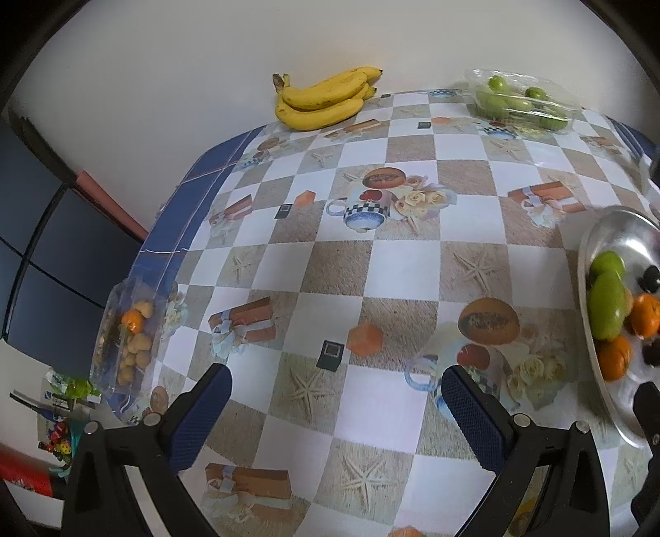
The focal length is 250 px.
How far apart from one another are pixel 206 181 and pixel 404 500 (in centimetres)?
63.5

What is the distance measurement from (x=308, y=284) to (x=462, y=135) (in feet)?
0.951

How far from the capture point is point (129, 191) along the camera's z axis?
85.6 cm

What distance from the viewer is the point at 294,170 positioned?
35.4 cm

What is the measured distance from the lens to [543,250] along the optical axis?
0.175 metres

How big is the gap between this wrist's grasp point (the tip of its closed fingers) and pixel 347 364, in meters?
0.076

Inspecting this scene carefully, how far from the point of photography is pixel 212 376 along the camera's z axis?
90 mm

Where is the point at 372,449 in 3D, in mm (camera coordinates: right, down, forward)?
(29, 120, 164)

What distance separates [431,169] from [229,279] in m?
0.283

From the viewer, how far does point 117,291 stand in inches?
14.22

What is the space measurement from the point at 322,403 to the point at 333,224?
0.186 meters

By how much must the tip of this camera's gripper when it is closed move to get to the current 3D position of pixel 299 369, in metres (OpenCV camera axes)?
(-0.030, 0.034, 0.085)

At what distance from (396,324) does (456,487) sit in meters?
0.143

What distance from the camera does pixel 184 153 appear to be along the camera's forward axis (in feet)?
2.080

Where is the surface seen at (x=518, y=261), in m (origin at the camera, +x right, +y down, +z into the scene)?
(0.165, -0.026, 0.183)

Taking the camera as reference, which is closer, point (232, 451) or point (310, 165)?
point (232, 451)

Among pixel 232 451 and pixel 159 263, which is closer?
pixel 232 451

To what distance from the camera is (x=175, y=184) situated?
0.777m

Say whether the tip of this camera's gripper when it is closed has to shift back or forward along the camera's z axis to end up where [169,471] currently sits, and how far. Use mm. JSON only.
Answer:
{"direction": "back", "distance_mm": 89}

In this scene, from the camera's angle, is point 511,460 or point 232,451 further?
point 232,451

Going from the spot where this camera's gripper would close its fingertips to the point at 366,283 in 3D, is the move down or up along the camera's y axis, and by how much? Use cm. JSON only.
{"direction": "up", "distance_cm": 4.1}

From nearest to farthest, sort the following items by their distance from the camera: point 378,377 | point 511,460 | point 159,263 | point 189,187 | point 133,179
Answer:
point 511,460 < point 378,377 < point 159,263 < point 189,187 < point 133,179

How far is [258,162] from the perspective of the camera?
417 millimetres

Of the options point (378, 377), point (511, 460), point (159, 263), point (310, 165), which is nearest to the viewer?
point (511, 460)

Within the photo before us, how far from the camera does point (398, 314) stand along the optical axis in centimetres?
20.6

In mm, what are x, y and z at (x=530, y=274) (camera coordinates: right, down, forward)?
(172, -14, 173)

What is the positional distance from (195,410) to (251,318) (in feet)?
0.632
